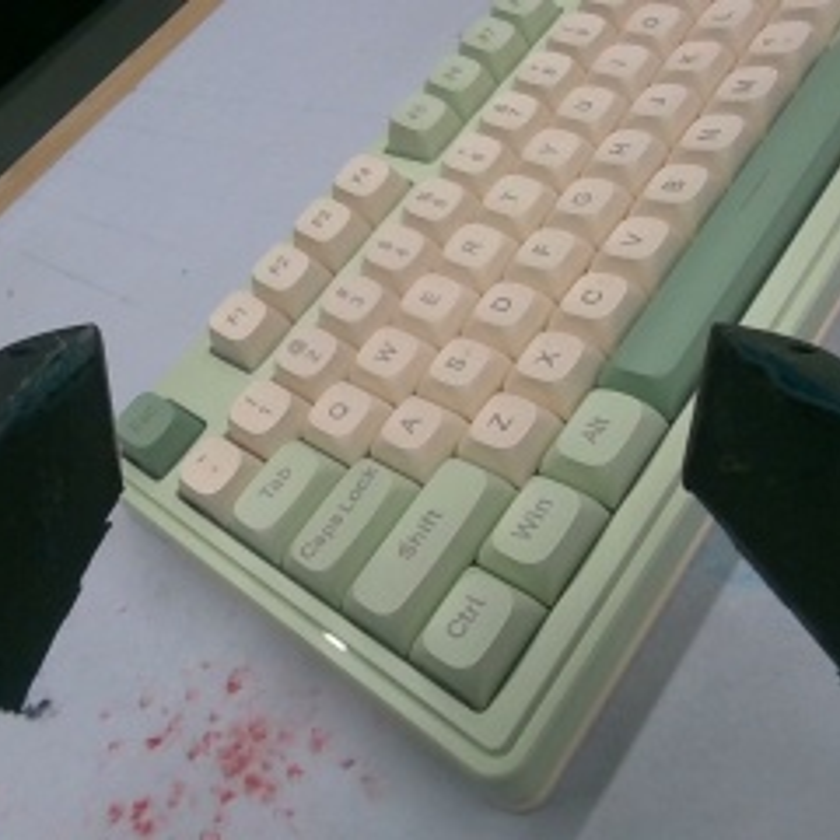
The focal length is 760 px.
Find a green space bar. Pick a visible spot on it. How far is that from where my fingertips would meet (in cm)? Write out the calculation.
Where the fingertips would meet: pixel (398, 387), depth ≈ 10.8 cm
Green space bar: pixel (712, 285), depth ≈ 16.5 cm
Ahead = object depth - fingertip depth = 16.5 - 10.8 = 5.7 cm
Right of the fingertips ≈ 7.1 cm
Down from the fingertips ≈ -2.5 cm
Total distance = √(ahead² + right² + down²) = √(5.7² + 7.1² + (-2.5)²) = 9.4 cm
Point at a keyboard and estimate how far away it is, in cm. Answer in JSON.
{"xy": [404, 442], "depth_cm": 16.9}
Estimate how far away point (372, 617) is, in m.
0.151
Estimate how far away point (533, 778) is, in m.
0.137
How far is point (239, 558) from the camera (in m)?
0.176
